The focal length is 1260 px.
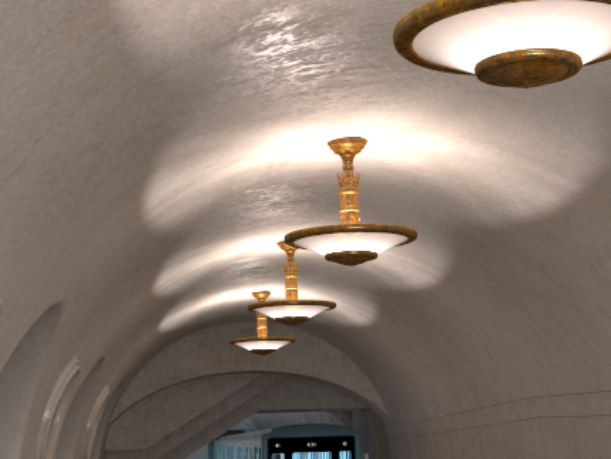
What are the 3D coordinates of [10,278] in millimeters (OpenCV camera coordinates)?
(-1694, 283, 7244)

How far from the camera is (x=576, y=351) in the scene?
40.0 feet

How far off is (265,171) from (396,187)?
144cm

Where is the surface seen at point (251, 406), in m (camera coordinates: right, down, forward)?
(-1.12, 3.66, 25.95)

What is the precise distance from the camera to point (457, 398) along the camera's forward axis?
700 inches

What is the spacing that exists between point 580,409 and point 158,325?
7.53m

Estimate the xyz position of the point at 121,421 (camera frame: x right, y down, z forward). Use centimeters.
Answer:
(-352, 367, 2409)

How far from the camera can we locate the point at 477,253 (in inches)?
487

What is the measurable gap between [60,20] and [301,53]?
103 inches

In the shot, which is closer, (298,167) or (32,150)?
(32,150)

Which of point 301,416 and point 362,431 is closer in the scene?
point 362,431

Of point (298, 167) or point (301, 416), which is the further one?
point (301, 416)

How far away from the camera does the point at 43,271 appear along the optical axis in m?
8.07

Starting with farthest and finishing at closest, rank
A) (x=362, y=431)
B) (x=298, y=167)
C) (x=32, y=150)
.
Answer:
(x=362, y=431)
(x=298, y=167)
(x=32, y=150)

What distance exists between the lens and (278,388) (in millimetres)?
26068

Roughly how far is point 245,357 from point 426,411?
4.62 metres

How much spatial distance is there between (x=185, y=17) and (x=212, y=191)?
4638mm

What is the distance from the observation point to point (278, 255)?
50.7ft

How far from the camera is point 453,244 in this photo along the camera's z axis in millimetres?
12569

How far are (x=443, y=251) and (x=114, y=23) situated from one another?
821 centimetres

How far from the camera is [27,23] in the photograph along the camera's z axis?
4482 mm

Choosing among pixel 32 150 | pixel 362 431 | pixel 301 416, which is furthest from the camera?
pixel 301 416

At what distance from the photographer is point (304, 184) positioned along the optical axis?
1118 cm
